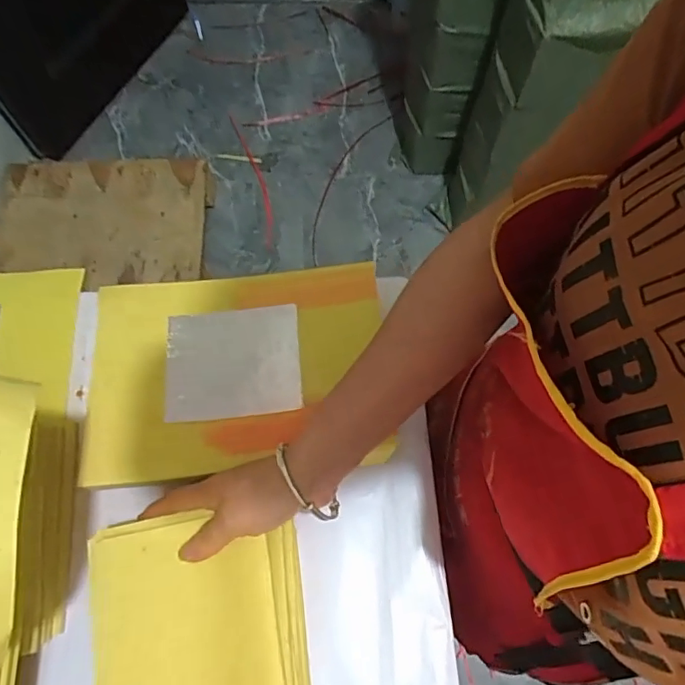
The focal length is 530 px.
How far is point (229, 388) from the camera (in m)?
0.408
